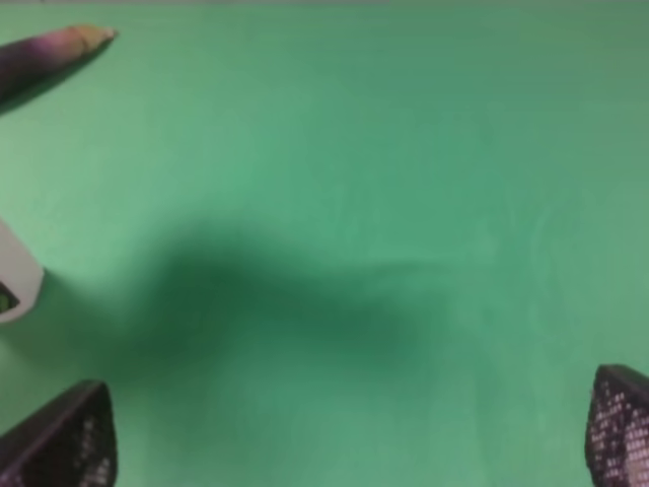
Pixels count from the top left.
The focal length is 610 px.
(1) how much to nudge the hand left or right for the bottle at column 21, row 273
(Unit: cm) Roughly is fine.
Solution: 21 cm left
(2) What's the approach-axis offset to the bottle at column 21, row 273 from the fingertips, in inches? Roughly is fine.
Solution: 11 in
